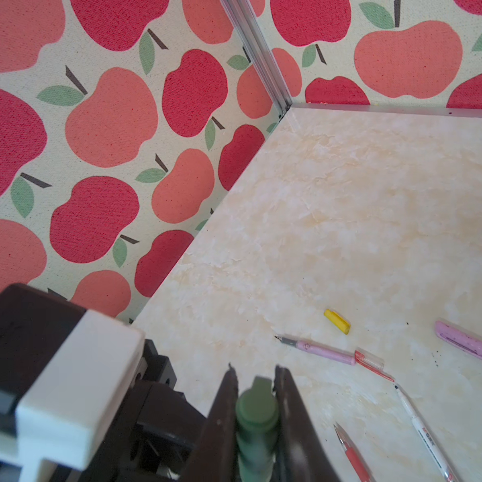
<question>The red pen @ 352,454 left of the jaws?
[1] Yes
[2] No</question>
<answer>[2]</answer>
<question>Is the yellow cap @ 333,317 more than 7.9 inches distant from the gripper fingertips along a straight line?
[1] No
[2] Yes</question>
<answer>[2]</answer>
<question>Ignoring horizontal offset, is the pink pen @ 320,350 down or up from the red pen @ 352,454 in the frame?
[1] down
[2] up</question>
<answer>[2]</answer>
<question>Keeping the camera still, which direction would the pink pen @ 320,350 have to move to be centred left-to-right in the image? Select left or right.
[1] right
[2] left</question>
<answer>[2]</answer>
